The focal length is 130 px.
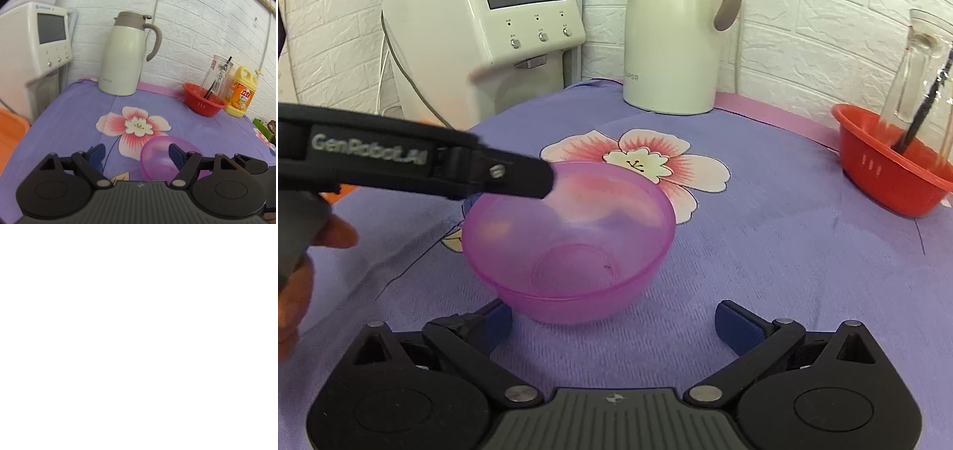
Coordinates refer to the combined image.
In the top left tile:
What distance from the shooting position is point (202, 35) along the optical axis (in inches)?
16.33

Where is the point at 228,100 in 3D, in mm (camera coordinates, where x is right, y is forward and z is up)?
(396, 495, 66)

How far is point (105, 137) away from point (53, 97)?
378 mm

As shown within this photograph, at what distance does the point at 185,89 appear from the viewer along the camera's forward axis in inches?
16.18

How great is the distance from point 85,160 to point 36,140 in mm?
166

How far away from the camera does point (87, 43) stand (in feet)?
1.325

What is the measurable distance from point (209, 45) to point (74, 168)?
595 millimetres

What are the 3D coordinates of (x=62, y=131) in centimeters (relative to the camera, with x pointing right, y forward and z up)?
(-14.7, 20.3, -3.1)

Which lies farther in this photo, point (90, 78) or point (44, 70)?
point (90, 78)

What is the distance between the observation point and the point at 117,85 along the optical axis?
0.368 metres

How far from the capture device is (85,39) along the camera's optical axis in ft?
1.288

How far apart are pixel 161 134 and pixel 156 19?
0.409 meters

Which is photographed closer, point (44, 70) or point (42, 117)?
point (42, 117)

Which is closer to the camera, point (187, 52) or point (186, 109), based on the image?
point (186, 109)

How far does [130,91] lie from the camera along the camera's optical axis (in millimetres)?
400

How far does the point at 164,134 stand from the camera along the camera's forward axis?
27.4 centimetres

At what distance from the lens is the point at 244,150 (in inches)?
11.35

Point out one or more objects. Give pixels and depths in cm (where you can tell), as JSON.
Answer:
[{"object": "yellow bottle", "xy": [239, 94], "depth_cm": 45.2}, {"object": "printed flower", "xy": [136, 126], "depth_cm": 27.5}, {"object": "glass carafe", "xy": [217, 75]}, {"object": "white dispenser", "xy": [34, 43]}]
